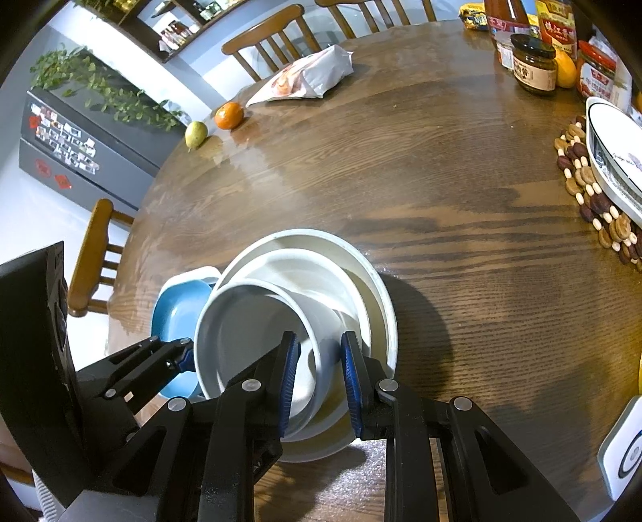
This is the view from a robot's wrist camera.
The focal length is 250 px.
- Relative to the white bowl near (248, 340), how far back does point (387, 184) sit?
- Just about 57 millimetres.
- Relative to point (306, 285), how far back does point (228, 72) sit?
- Just about 866 millimetres.
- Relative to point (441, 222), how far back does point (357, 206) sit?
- Just about 42 millimetres.
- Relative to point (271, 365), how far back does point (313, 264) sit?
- Just about 51 millimetres.
